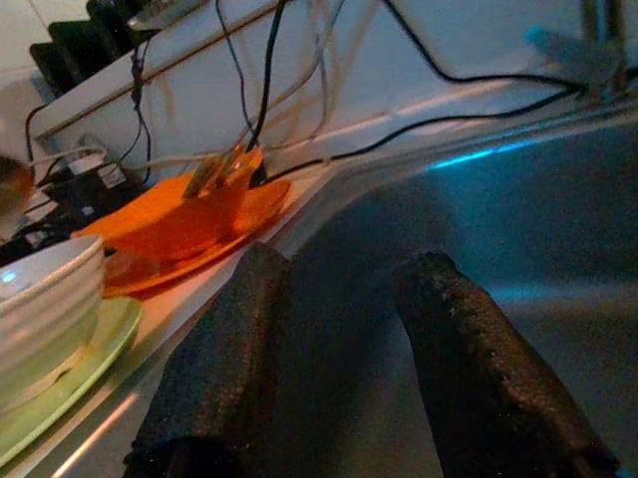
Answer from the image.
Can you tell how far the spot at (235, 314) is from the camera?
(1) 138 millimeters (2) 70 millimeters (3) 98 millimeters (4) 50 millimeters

(2) 70 millimeters

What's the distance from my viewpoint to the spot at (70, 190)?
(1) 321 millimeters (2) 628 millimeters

(2) 628 millimeters

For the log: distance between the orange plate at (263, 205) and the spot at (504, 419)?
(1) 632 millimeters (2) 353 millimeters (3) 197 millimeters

(2) 353 millimeters

